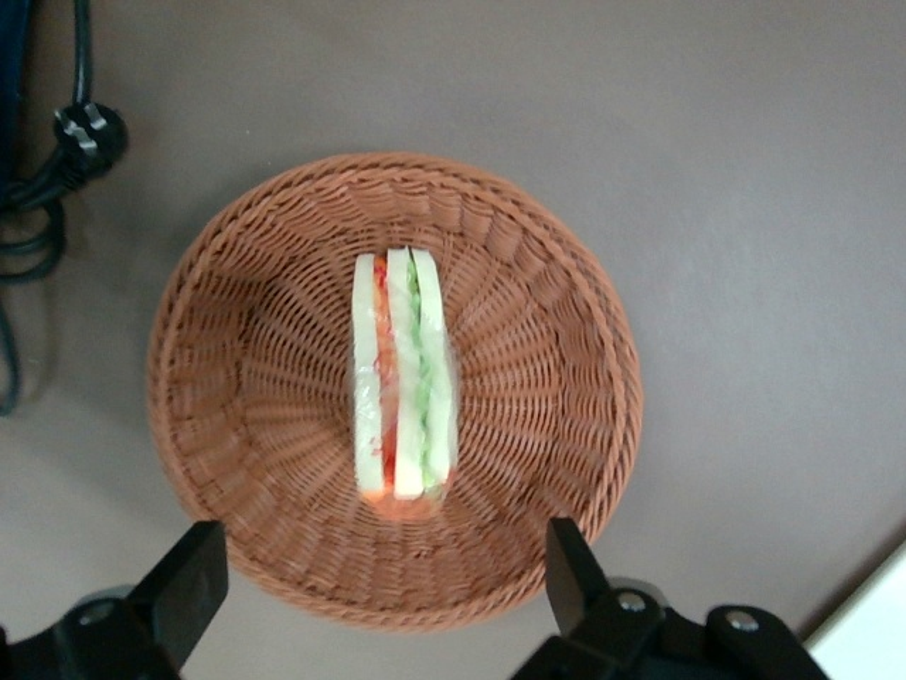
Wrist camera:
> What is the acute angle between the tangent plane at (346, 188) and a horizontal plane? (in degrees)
Approx. 62 deg.
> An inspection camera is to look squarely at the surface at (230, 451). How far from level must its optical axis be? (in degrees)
Approx. 39 deg.
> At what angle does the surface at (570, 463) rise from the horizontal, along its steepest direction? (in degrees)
Approx. 58 deg.
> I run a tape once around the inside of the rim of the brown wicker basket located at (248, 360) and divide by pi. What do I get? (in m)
Approx. 0.273 meters.
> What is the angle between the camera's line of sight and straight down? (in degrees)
Approx. 12 deg.
